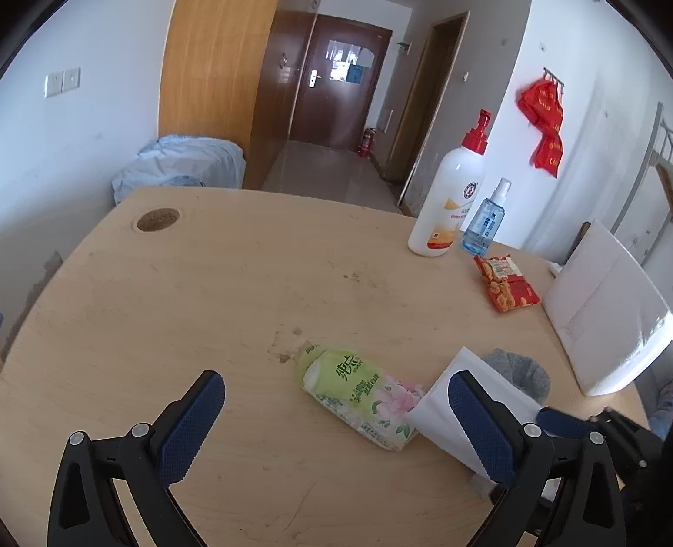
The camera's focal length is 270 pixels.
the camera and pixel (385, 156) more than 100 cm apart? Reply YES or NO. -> YES
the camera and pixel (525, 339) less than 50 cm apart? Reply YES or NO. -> YES
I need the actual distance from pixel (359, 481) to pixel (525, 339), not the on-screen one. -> about 25.5 cm
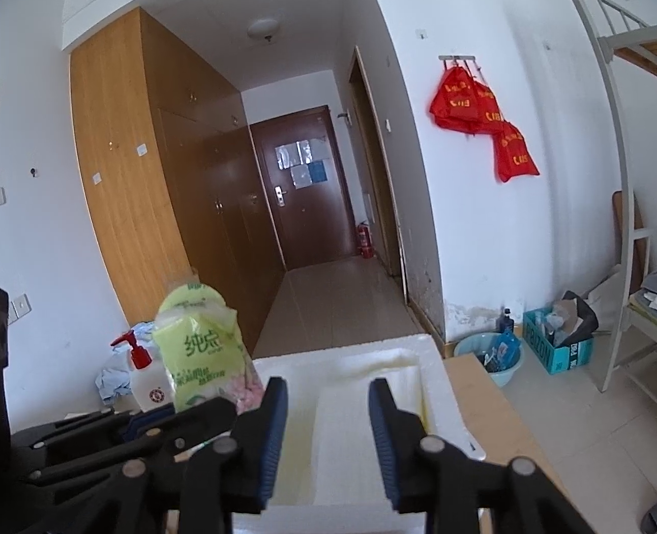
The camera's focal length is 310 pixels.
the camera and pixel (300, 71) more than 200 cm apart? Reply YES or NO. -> YES
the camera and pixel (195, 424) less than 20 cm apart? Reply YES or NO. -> YES
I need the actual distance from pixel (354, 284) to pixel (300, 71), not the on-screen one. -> about 272.9 cm
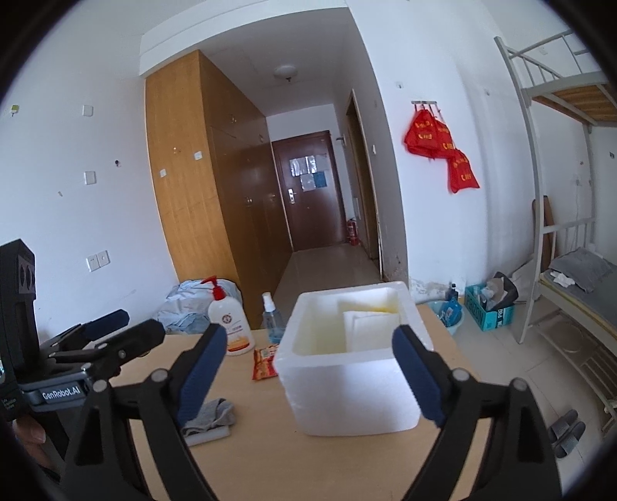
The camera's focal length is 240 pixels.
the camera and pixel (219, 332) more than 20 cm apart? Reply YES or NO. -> NO
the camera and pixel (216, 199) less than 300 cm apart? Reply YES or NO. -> YES
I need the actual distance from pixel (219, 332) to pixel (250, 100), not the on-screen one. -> about 357.6 cm
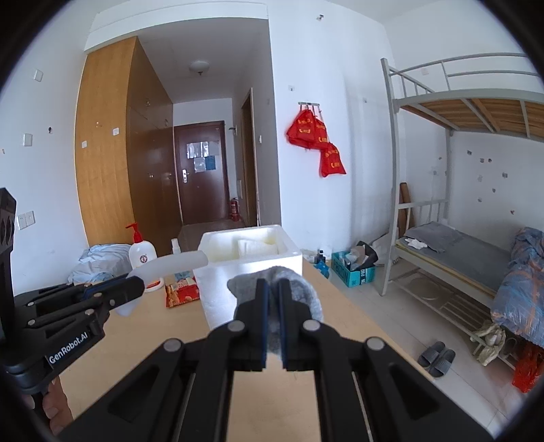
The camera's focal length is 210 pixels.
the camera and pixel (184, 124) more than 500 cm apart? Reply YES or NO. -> NO
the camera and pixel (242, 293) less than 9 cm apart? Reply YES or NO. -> NO
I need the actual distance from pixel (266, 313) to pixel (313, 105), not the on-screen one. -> about 187.0 cm
